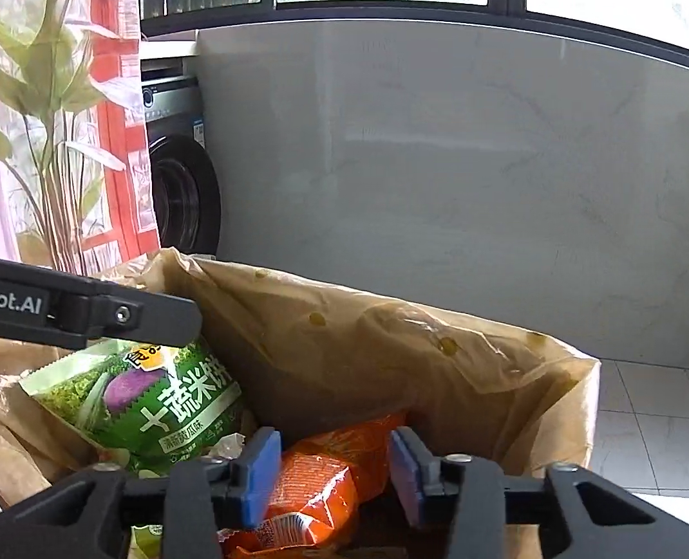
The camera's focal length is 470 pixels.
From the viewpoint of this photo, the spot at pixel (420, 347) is 25.7 centimeters away.
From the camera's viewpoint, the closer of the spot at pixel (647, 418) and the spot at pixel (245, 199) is the spot at pixel (647, 418).
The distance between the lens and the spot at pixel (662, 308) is 133.0 centimeters.
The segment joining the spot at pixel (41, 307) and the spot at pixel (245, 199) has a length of 143.8 centimeters.
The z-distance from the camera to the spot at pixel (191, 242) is 136.5 centimeters.
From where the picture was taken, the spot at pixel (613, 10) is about 113.1 centimeters away.
